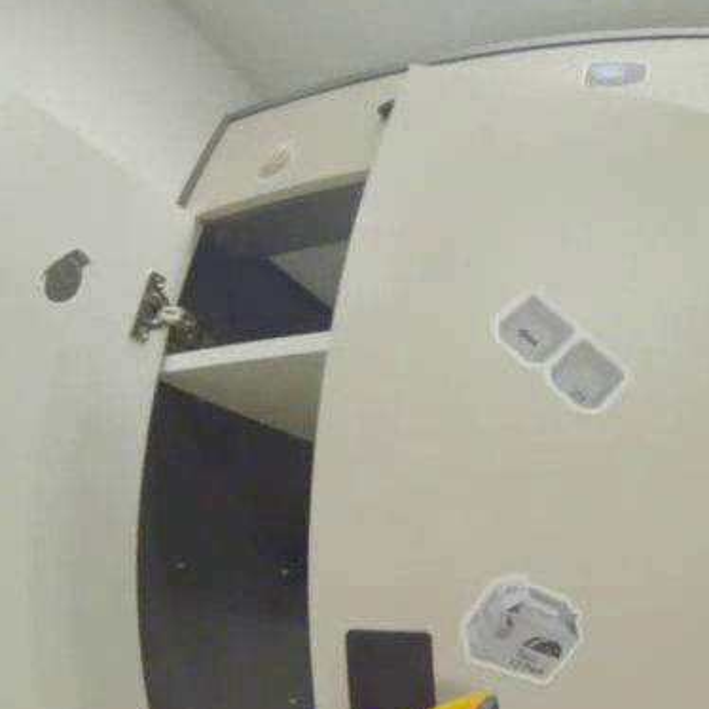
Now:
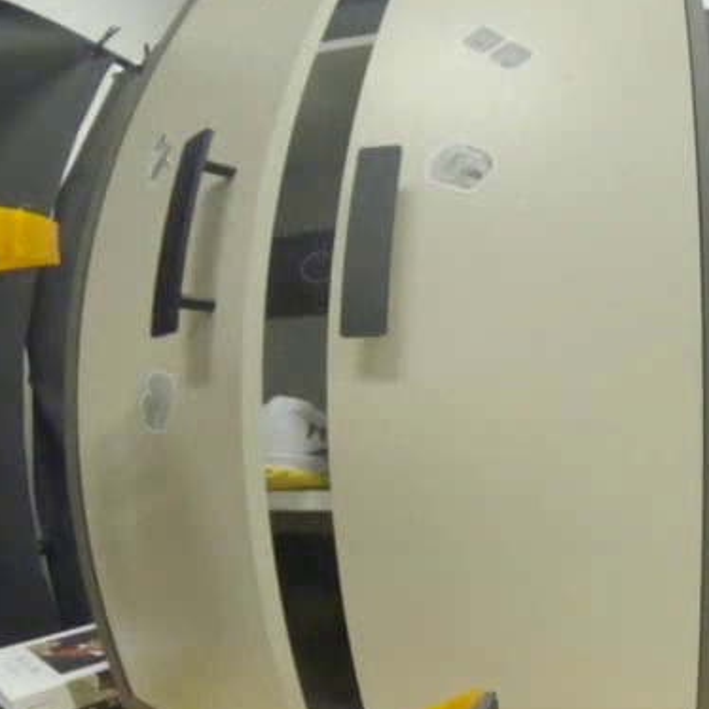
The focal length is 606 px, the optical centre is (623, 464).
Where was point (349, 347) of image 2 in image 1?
out of view
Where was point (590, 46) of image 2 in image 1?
[695, 373]
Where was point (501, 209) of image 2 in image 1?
[583, 691]
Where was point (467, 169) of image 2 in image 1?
[528, 626]
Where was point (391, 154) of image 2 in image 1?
[407, 634]
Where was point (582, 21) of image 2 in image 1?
[678, 320]
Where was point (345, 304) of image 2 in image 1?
out of view
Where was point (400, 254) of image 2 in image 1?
out of view
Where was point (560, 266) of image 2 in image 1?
out of view
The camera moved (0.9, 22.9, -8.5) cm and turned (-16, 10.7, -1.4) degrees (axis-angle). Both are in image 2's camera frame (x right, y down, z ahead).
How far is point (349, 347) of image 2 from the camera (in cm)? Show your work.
Match in image 1: out of view, so can't triangulate
Depth by eye ~ 34.5 cm
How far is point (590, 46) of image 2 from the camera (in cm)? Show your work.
Match in image 1: (695, 373)
Lens distortion: too large to triangulate
Depth by eye ~ 35.5 cm
